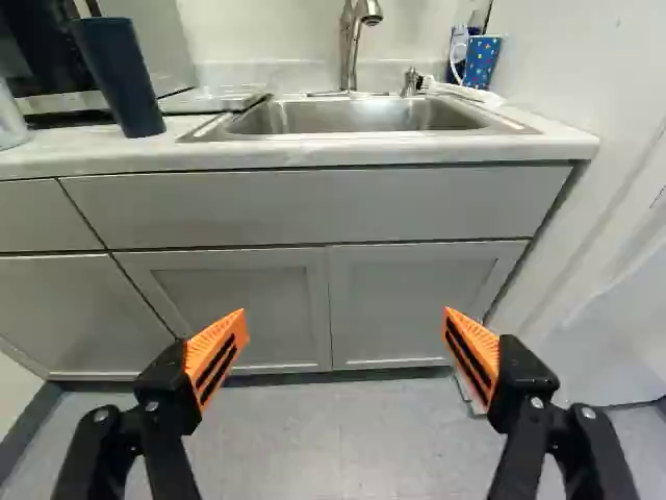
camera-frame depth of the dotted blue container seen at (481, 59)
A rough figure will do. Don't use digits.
Sixty-eight centimetres.
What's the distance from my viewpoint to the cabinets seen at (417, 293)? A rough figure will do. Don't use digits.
Sixty-two centimetres.
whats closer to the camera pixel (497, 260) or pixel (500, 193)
Pixel (500, 193).
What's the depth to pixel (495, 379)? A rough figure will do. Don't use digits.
Twelve centimetres.
